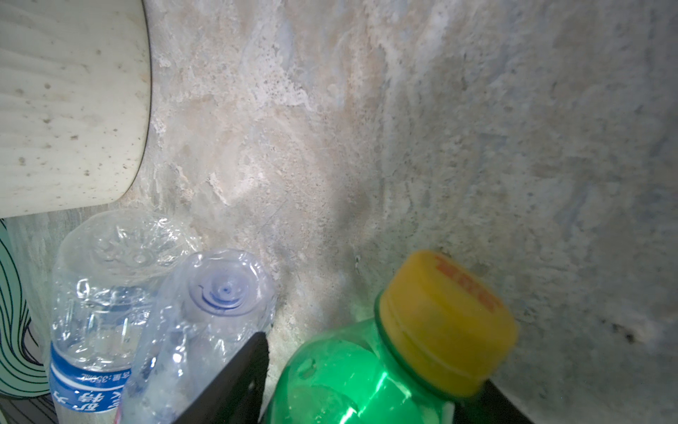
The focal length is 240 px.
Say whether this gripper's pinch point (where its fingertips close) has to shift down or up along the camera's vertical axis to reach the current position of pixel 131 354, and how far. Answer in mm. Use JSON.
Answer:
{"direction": "down", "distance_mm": 26}

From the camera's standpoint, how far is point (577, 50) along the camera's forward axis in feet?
0.225

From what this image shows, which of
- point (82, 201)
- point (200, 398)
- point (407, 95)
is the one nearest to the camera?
point (200, 398)

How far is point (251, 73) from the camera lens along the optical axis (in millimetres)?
127

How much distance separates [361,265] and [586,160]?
0.275 feet

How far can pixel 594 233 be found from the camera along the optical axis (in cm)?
7.1

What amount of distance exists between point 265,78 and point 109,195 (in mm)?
183

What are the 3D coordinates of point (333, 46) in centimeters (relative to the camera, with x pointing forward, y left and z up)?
(10.4, 0.6, 6.6)

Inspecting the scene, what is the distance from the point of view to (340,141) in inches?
4.22

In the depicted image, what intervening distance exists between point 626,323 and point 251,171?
0.161 m

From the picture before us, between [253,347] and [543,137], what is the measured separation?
11.4 centimetres

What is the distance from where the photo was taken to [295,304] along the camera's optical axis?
13.2cm

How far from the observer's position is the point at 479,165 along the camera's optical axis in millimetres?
83

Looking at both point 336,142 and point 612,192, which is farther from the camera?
point 336,142

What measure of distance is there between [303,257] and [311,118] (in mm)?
65

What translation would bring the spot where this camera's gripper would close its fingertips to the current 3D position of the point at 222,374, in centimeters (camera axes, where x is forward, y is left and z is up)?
(-2.4, 3.6, 0.5)

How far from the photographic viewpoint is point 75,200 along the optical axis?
0.183m

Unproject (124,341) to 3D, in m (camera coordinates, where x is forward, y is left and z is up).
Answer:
(0.134, 0.126, -0.070)

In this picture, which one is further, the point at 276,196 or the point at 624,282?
the point at 276,196

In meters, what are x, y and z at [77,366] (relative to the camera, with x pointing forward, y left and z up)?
(0.135, 0.153, -0.083)

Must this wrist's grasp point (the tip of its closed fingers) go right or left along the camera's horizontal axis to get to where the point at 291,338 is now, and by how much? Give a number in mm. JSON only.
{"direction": "left", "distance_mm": 31}

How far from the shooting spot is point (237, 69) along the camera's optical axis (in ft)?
0.433

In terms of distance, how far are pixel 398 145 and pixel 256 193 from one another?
0.274ft

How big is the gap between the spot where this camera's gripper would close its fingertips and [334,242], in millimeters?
41

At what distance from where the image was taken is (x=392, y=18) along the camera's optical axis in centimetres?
9.1

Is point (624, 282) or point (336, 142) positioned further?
point (336, 142)

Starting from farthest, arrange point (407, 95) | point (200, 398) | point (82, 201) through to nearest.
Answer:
point (82, 201) → point (407, 95) → point (200, 398)
